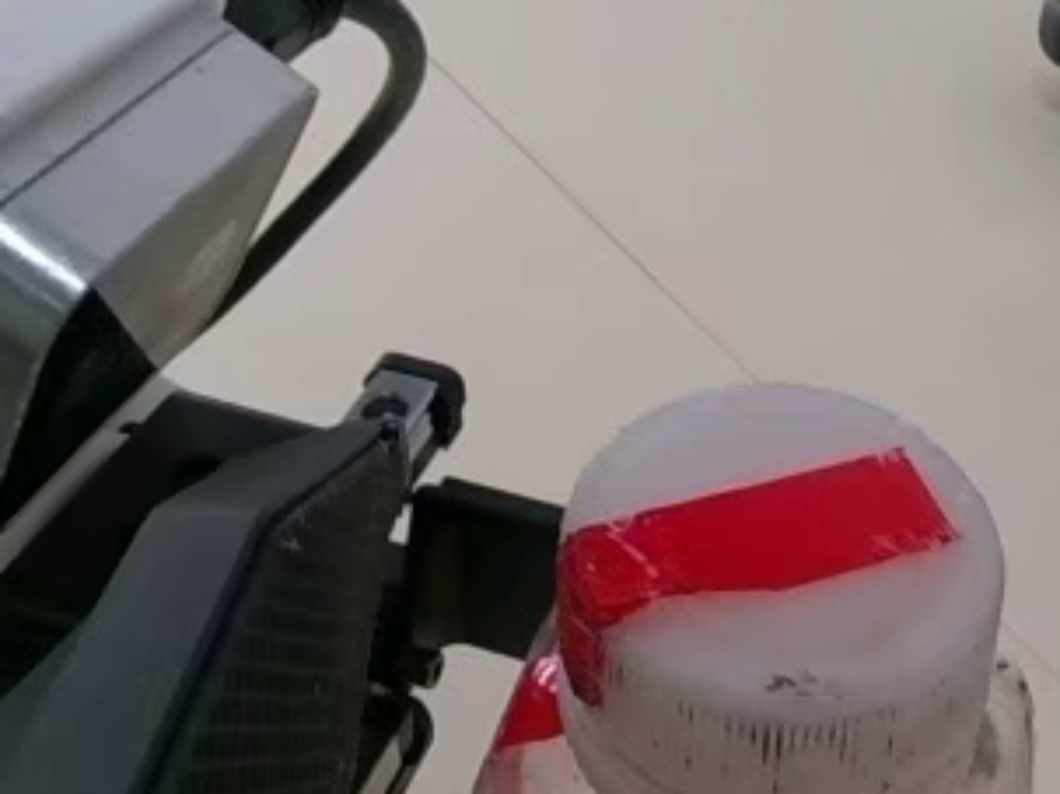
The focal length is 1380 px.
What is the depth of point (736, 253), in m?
0.516
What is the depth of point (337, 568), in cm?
8.7
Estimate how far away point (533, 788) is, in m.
0.126
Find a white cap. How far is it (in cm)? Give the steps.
Position in the image: (785, 631)
Opposite edges: (560, 618), (996, 653)
Size in the image = √((996 - 560)² + (653 - 618)²) = 437 px
True size ≈ 3.5 cm
Depth = focal length · true size / size in the image = 1380 · 3.5 / 437 = 11.1 cm
